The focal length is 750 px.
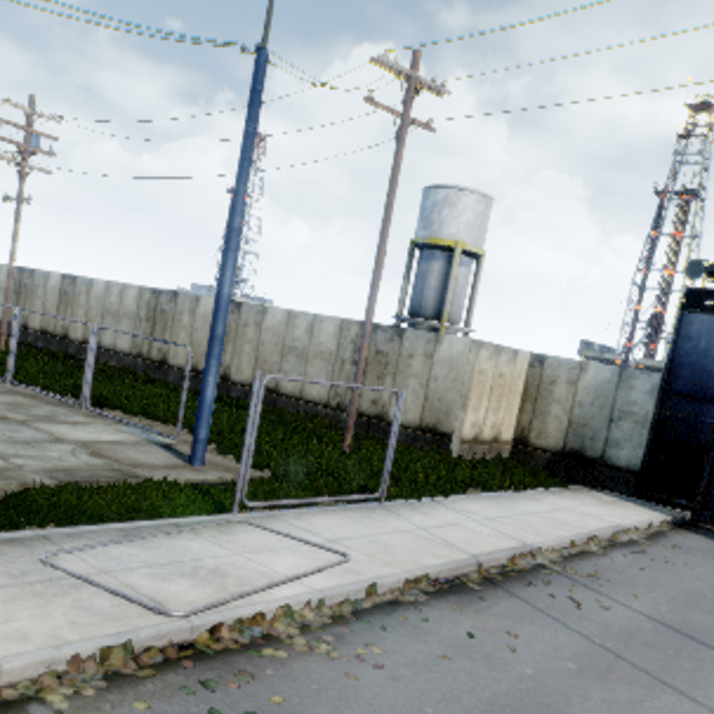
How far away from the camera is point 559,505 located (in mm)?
17669

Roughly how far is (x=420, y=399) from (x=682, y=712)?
1537 centimetres

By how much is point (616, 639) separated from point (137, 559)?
5979 millimetres

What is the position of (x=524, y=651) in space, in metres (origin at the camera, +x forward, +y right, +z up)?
(8.24, 1.90, -3.37)

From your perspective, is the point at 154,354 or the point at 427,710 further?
the point at 154,354

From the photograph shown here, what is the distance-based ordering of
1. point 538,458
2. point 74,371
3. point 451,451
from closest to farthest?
point 451,451, point 538,458, point 74,371

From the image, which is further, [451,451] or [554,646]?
[451,451]

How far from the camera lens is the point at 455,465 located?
64.5 ft

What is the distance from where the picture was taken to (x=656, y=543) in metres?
16.2

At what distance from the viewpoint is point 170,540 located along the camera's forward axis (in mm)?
9303

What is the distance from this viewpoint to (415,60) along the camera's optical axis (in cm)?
1837

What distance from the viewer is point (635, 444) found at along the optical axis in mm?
21711

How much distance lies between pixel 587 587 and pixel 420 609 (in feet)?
12.3

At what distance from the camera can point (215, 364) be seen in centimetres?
1432

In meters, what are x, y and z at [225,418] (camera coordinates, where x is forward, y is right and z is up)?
(19.88, -3.49, -1.73)

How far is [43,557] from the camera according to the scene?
306 inches

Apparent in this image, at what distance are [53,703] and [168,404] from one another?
649 inches

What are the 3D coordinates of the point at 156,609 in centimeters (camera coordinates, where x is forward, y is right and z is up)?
(693, -190, -242)

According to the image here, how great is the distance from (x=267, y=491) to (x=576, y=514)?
7481 mm

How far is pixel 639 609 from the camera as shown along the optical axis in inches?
426

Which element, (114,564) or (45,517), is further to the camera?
(45,517)

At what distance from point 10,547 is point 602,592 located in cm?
842

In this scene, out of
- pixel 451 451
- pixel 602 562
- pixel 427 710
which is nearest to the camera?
pixel 427 710
